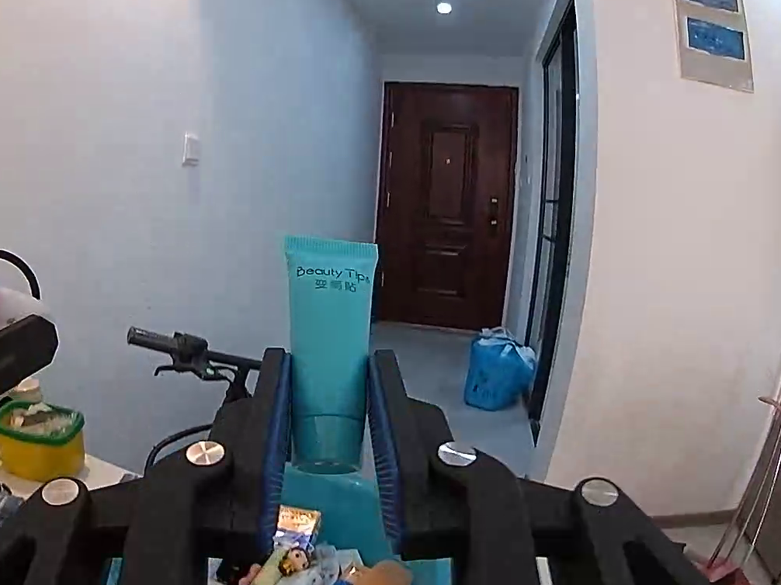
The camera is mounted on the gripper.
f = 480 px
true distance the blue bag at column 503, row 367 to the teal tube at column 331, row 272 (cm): 266
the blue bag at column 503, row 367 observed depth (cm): 249
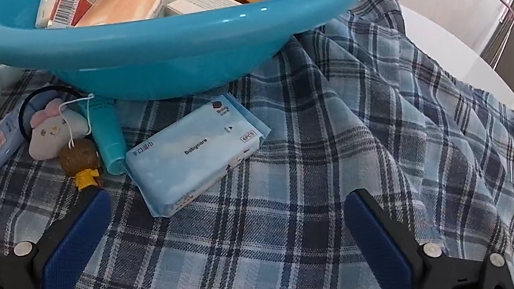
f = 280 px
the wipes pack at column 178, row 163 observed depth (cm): 15
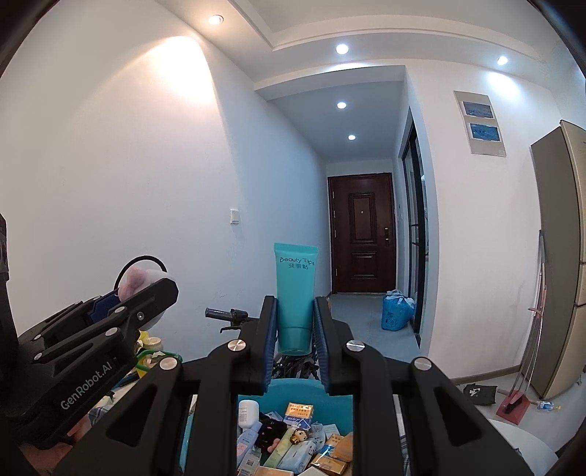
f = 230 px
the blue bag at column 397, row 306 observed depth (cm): 229
